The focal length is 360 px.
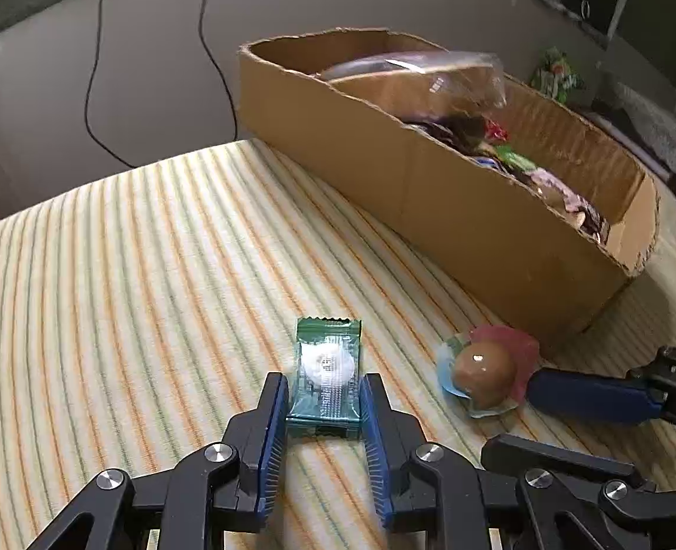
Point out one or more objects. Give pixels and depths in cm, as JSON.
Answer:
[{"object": "green candy packet", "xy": [327, 365], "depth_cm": 12.8}, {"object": "sweet", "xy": [483, 371], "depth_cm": 12.7}]

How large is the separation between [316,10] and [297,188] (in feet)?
1.40

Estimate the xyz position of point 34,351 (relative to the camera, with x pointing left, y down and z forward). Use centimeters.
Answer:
(13.0, 3.1, 11.2)

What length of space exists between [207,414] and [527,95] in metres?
0.30

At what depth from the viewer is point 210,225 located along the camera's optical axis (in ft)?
0.57

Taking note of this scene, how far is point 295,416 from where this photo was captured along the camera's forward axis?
4.44 inches

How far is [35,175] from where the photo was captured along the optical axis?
378 mm

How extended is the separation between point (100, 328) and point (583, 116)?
3.368 feet

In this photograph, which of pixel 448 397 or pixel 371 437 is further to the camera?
pixel 448 397

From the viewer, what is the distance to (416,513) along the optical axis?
65 mm

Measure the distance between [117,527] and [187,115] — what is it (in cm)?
53.3

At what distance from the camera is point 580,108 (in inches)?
29.43

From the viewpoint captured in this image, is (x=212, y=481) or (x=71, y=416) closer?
(x=212, y=481)

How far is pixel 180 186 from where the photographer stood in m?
0.19

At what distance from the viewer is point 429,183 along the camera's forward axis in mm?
148

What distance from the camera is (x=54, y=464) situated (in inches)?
3.41

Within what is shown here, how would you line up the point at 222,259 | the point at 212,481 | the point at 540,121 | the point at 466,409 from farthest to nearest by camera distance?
the point at 540,121 > the point at 222,259 > the point at 466,409 > the point at 212,481

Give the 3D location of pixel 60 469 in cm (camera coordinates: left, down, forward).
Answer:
(9.8, 6.8, 8.6)
